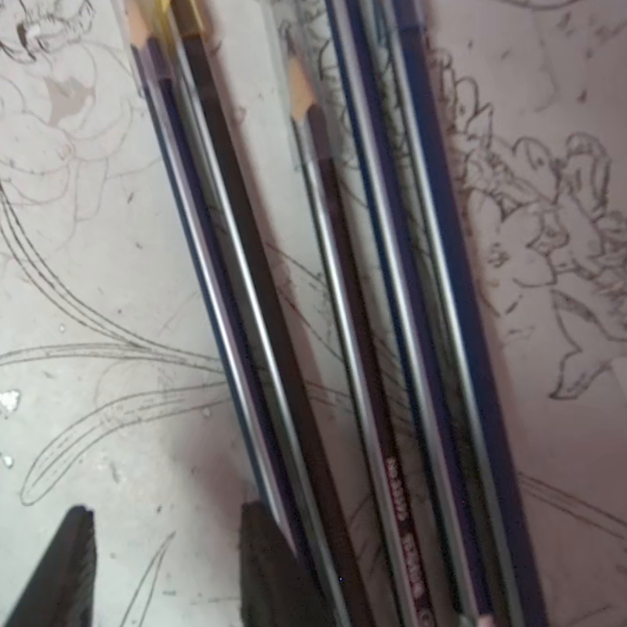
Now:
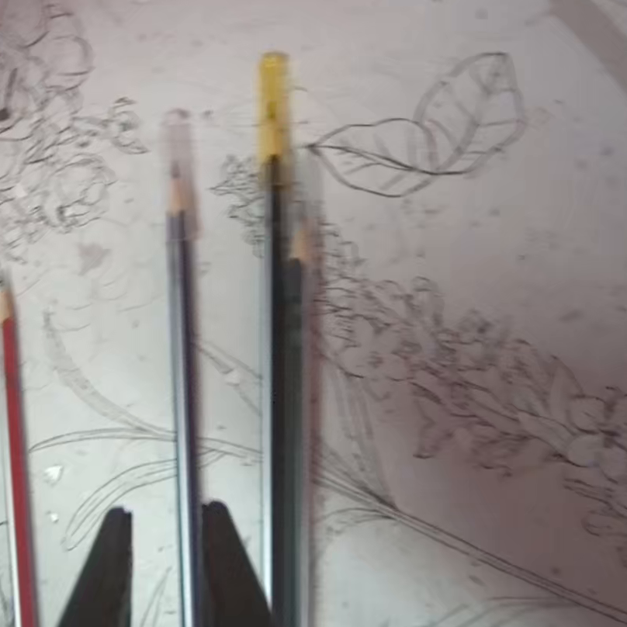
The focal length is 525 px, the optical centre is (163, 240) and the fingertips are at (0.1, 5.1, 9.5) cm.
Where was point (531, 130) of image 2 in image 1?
out of view
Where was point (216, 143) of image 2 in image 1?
out of view
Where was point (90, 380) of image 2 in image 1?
[62, 275]
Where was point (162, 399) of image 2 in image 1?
[167, 304]
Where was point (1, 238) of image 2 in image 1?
out of view
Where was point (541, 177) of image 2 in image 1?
out of view
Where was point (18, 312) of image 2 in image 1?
out of view
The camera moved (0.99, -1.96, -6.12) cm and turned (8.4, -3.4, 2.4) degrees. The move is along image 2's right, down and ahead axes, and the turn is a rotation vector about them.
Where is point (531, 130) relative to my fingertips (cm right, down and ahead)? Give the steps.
In image 1: out of view, so can't triangulate
Depth ≈ 16.4 cm
Right of the camera ≈ 11.5 cm
Down from the camera ≈ -3.2 cm
From the fingertips = (right, down, depth) - fingertips = (11.5, -3.2, 16.4) - (0.1, 5.1, 9.5) = (11.4, -8.3, 6.9) cm
If I closed now, would that point be between the fingertips? no
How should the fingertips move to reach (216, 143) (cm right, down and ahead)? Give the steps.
In image 1: out of view, so can't triangulate
Depth ≈ 19.7 cm
Right of the camera ≈ 2.0 cm
Down from the camera ≈ -3.4 cm
From the fingertips = (right, down, depth) - fingertips = (2.0, -3.4, 19.7) - (0.1, 5.1, 9.5) = (1.9, -8.5, 10.2) cm
If I closed now, would that point be between the fingertips? no
